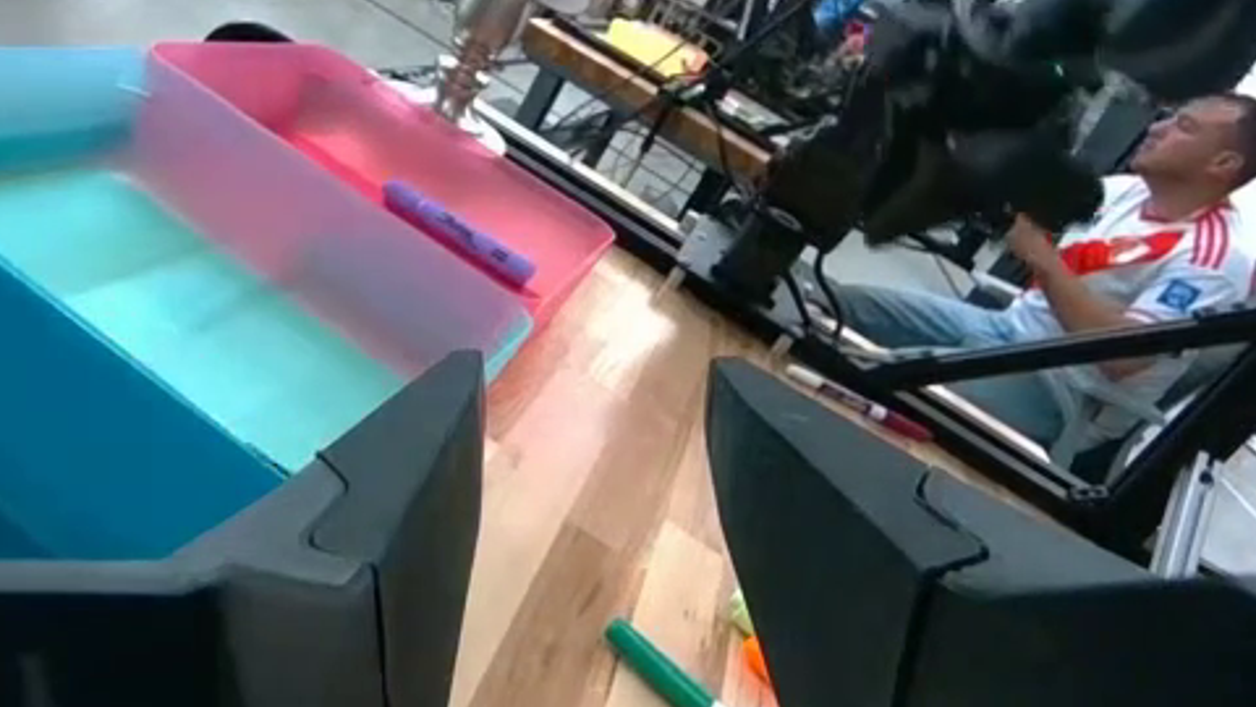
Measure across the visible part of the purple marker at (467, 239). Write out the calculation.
Physical size: about 11.7 cm
Endpoints: (385, 190), (531, 278)
Size in the image = sqrt((531 - 385)^2 + (278 - 190)^2) = 170 px
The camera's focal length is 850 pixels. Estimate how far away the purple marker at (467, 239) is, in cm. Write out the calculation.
Depth = focal length * physical size / size in the image = 850 * 11.7 / 170 = 58.5 cm
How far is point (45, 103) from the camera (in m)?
0.40
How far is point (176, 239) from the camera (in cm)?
42.5
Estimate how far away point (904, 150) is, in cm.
51.7
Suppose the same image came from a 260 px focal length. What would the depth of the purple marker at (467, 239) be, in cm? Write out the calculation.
Depth = focal length * physical size / size in the image = 260 * 11.7 / 170 = 17.9 cm
